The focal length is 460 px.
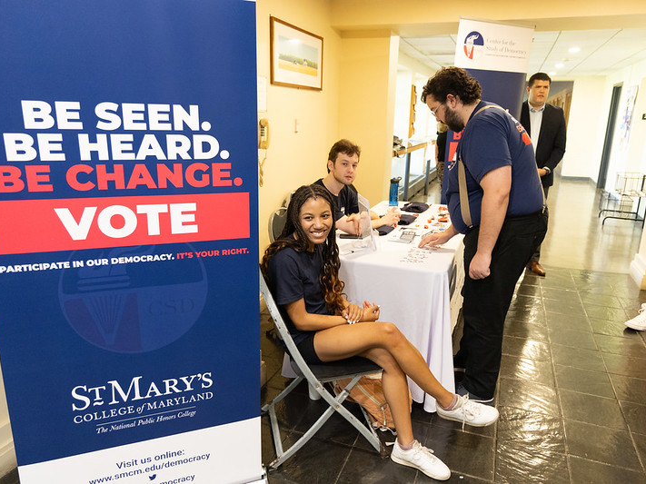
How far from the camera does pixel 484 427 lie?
84.0 inches

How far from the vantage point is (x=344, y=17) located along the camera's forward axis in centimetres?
432

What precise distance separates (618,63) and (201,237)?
969cm

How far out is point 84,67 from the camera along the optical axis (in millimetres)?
1062

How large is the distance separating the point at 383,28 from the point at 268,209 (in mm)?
2204

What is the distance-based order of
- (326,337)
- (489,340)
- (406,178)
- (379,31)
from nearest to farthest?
(326,337) → (489,340) → (379,31) → (406,178)

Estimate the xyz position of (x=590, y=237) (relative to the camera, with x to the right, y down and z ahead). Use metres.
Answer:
(3.32, -0.06, 5.66)

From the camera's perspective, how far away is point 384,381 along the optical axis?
1835 millimetres

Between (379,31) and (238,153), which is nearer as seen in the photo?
(238,153)

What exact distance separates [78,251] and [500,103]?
3.61 metres

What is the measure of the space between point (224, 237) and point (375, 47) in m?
3.86

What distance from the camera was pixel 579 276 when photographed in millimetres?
4217

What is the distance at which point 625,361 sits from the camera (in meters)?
2.74

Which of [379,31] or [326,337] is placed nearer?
[326,337]

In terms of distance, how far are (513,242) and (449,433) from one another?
0.91 metres

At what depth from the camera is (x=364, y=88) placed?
15.3ft

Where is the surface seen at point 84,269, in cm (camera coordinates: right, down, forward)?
(-61, 7, 117)

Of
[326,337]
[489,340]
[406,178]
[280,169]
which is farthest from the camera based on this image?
[406,178]

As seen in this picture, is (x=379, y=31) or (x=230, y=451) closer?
(x=230, y=451)

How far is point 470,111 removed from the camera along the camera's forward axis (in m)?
2.04

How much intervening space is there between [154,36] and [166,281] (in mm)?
618

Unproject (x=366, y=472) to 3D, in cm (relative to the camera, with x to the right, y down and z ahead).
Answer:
(18, 93, 184)

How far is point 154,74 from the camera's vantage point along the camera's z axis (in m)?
1.12
